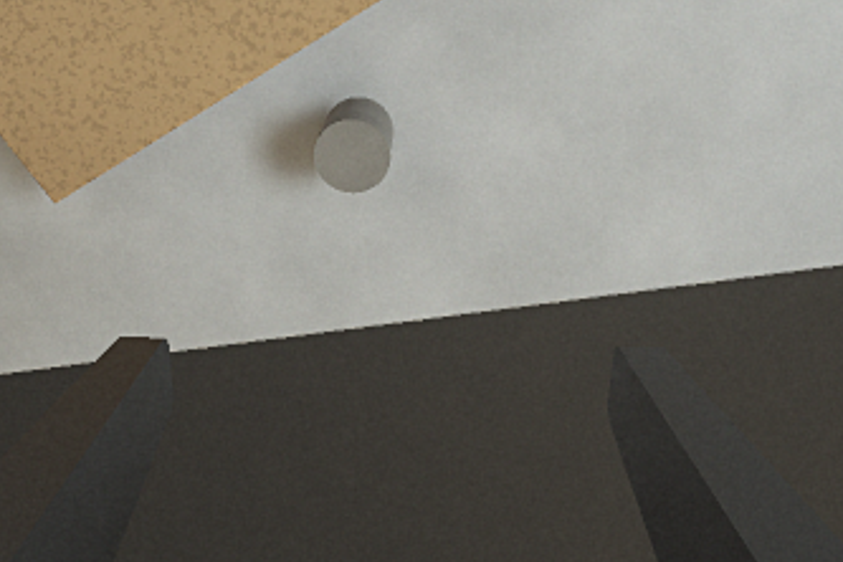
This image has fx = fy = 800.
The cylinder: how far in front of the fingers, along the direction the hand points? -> 18.5cm
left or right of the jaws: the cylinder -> left
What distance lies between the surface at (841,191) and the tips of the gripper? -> 29.2cm
